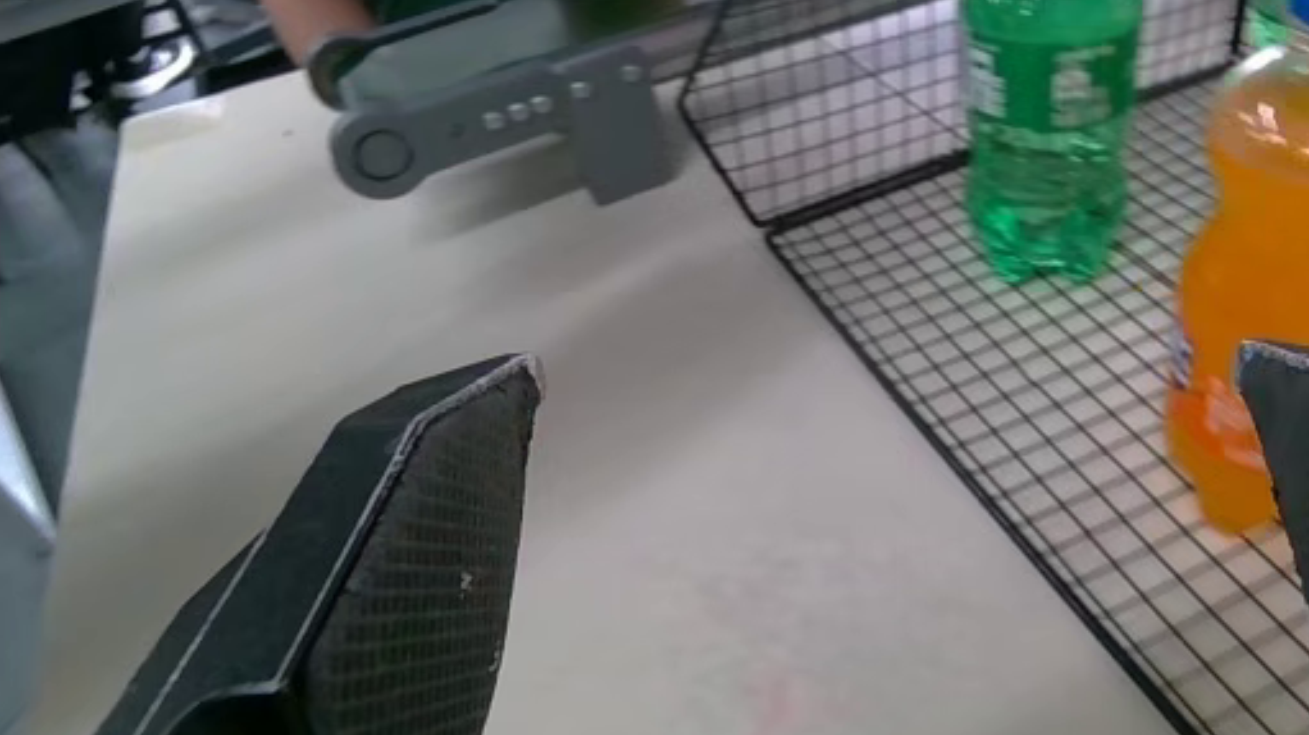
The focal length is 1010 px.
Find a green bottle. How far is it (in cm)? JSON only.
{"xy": [1051, 1], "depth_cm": 32.1}
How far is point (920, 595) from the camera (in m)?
0.286
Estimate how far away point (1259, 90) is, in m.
0.224
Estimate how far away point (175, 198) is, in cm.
54.4
